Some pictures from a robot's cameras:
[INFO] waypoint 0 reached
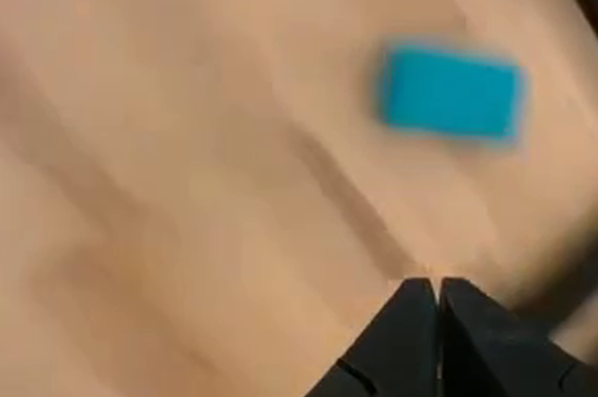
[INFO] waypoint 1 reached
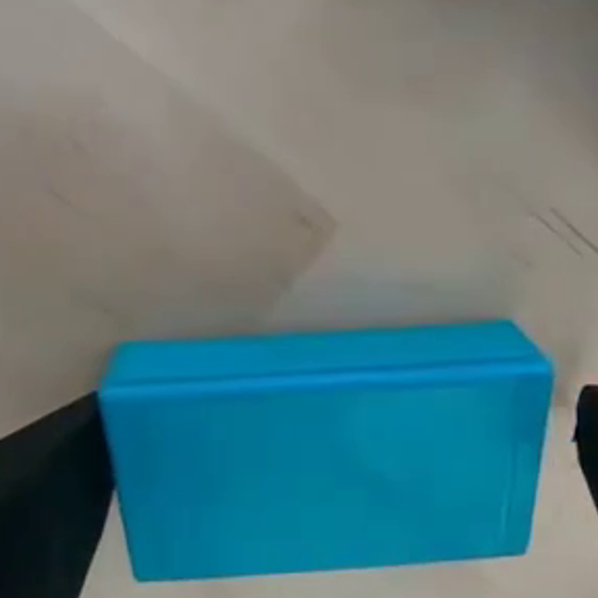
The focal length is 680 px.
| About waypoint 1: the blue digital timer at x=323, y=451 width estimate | 1.5 inches |
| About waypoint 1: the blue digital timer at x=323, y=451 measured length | 2.5 inches |
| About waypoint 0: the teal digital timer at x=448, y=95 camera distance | 11.8 inches |
